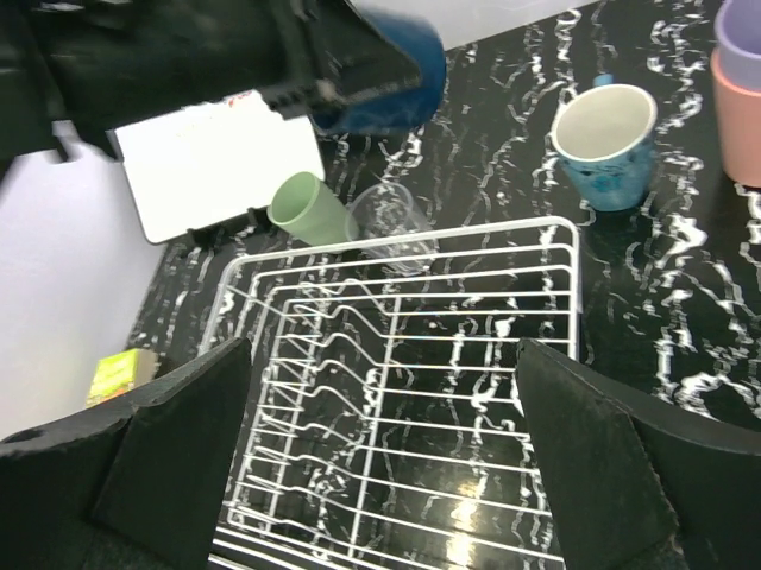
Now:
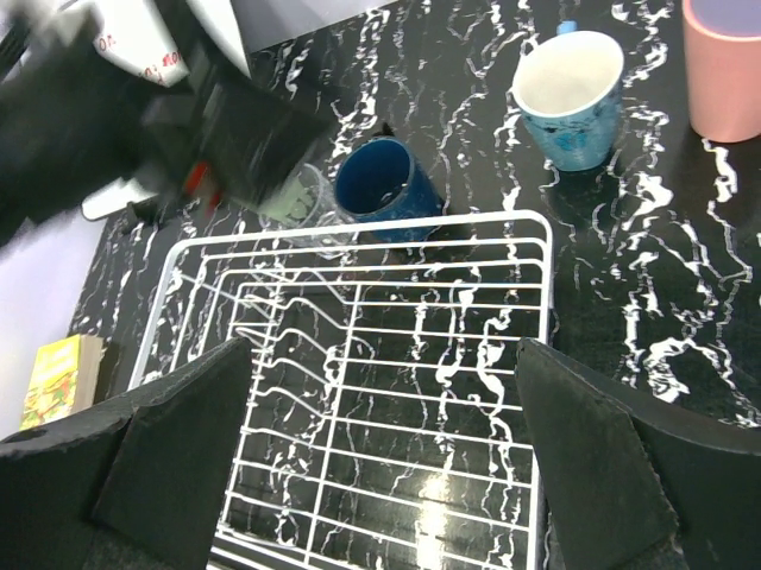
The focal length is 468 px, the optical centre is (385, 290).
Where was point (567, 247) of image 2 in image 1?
[602, 283]
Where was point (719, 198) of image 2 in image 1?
[752, 240]
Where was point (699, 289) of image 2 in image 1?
[731, 326]
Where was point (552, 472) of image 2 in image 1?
on the gripper
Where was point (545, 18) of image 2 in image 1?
[583, 69]
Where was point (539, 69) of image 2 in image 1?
[576, 116]
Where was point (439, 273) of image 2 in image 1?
[477, 303]
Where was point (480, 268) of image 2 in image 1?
[517, 299]
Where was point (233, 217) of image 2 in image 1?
[283, 245]
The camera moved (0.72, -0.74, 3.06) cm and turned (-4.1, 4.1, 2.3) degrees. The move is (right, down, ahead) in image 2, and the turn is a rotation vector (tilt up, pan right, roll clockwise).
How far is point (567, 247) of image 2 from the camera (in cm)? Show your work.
Same point in image 1: (602, 283)
Lens distortion: small
With the camera's turn undone = (602, 283) rotated by (4.1, -4.1, -2.3) degrees = (562, 242)
Shift in x = 562 - 567 = -5 px, too small to triangulate
Estimated depth ≈ 42.4 cm
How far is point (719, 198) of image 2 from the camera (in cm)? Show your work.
Same point in image 1: (752, 240)
Lens distortion: small
With the camera's turn undone = (752, 240) rotated by (4.1, -4.1, -2.3) degrees = (702, 196)
Shift in x = 702 - 719 = -17 px
Pixels from centre = 702 - 385 = 317 px
Depth = (focal length * move right - pixels from centre * move ahead) / shift = (468 * 0.72 - 317 * 3.06) / (-17) = (336.96 - 970.02) / (-17) = -633.06 / (-17) = 37.2 cm
